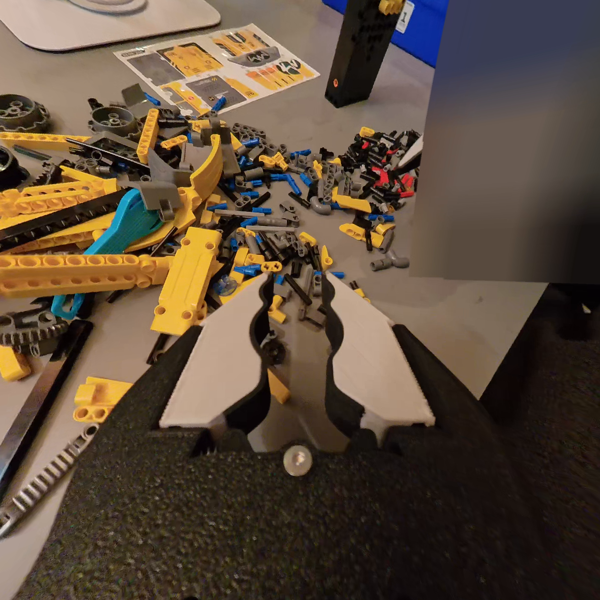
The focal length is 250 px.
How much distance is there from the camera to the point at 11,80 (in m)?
0.223

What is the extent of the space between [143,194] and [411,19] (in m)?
0.477

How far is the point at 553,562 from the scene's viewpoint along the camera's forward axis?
5.24 inches

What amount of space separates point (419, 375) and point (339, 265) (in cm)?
14.2

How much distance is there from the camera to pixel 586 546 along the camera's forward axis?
5.11 inches

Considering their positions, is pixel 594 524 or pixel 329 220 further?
pixel 329 220

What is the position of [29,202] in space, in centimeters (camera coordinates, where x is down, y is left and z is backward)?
(-6.0, 16.8, -15.6)

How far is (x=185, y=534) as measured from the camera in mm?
42

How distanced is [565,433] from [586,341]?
88mm

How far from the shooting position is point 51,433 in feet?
0.429

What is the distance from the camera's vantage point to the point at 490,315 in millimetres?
215

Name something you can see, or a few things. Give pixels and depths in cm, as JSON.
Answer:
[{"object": "grey table", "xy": [341, 113], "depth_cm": 29.6}, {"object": "black upright block", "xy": [357, 55], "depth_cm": 25.8}, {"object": "yellow panel", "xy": [188, 279], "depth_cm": 15.8}, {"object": "blue bin", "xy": [415, 35], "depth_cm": 37.5}, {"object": "printed sheet", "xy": [214, 68], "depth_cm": 28.8}, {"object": "white base plate", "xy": [107, 22], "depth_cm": 27.8}]

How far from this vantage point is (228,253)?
0.609ft

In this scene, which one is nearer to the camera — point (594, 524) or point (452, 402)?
point (452, 402)

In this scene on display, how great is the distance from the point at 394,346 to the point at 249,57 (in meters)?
0.398

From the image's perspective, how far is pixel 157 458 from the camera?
0.182 ft

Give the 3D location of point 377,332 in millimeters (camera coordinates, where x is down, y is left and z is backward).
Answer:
(12, -28, -91)

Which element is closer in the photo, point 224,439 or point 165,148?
point 224,439
